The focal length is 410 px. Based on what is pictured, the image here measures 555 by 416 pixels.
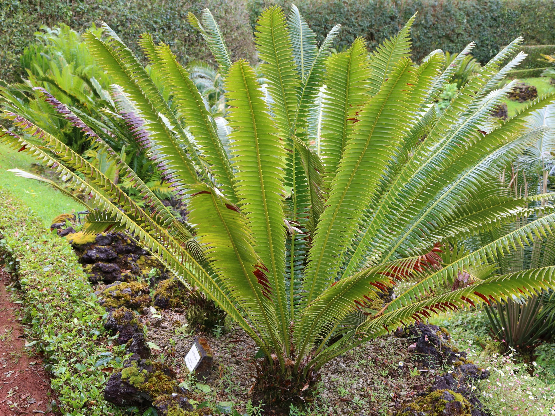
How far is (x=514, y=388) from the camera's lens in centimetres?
293

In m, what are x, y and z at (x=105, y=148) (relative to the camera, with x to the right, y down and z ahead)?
(-1.07, -0.37, 2.61)

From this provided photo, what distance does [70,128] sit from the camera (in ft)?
23.3

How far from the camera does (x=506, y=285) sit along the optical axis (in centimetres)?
196

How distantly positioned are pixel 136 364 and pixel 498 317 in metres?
4.14

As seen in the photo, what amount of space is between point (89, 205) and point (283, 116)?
4.33ft

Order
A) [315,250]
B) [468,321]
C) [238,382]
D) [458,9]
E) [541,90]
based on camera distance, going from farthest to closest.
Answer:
[458,9] → [541,90] → [468,321] → [238,382] → [315,250]

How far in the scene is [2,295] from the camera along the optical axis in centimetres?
418

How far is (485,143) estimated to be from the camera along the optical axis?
275 centimetres

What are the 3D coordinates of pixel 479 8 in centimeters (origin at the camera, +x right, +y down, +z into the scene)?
(955, -941, 1921)

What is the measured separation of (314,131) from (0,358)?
3079 mm

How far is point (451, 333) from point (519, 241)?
2972mm

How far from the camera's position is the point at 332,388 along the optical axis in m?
2.96

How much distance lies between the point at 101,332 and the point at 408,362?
2.37 m

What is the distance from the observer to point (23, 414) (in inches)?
105

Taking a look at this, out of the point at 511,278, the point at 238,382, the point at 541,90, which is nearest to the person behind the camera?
the point at 511,278

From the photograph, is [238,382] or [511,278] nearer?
[511,278]

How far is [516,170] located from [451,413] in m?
3.19

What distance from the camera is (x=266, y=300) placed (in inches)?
98.9

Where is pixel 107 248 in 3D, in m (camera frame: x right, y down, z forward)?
(-1.75, 0.42, 4.30)

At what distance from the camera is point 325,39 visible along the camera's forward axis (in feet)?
11.2

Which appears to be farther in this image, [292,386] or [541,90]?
[541,90]

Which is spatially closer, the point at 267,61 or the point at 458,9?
the point at 267,61
